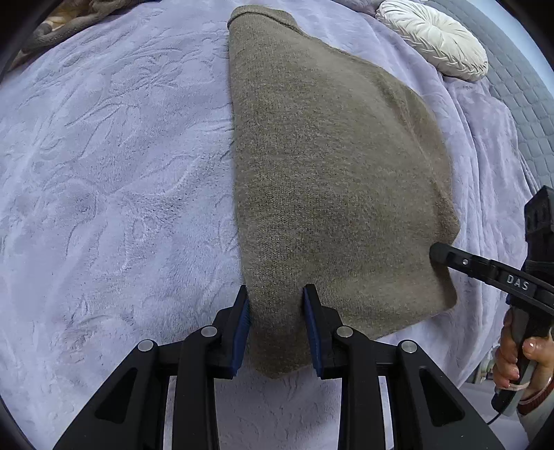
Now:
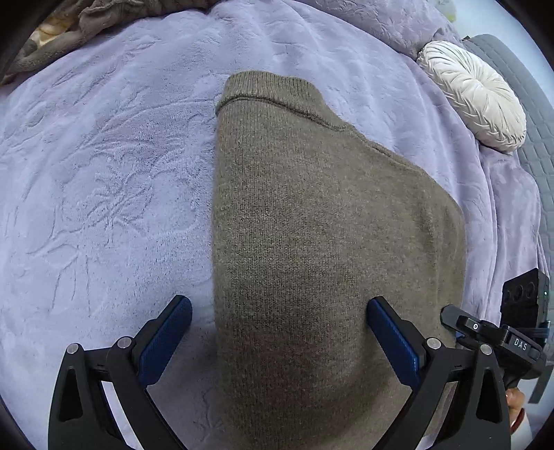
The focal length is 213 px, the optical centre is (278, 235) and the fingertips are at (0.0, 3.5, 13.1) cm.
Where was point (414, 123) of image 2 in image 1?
[369, 48]
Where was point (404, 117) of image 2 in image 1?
[360, 45]
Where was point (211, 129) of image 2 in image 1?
[217, 44]
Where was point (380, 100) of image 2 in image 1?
[338, 36]
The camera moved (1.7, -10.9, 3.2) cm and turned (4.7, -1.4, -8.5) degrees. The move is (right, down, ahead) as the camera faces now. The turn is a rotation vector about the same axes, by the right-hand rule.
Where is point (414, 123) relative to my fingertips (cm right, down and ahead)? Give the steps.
Match in image 1: (369, 48)
Lens distortion: too large to triangulate
Depth: about 19.8 cm
Right of the camera: about 17.0 cm
Down from the camera: about -14.0 cm
From the fingertips = (right, down, depth) - fingertips = (17.0, -14.0, 19.8) - (0.0, 3.5, 13.1) = (17.0, -17.5, 6.7) cm
Between the fingers? no
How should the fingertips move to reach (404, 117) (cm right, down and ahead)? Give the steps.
Match in image 1: (360, 45)
Lens distortion: too large to triangulate
Depth: about 19.6 cm
Right of the camera: about 15.3 cm
Down from the camera: about -14.4 cm
From the fingertips = (right, down, depth) - fingertips = (15.3, -14.4, 19.6) - (0.0, 3.5, 13.1) = (15.3, -17.9, 6.5) cm
Between the fingers? no
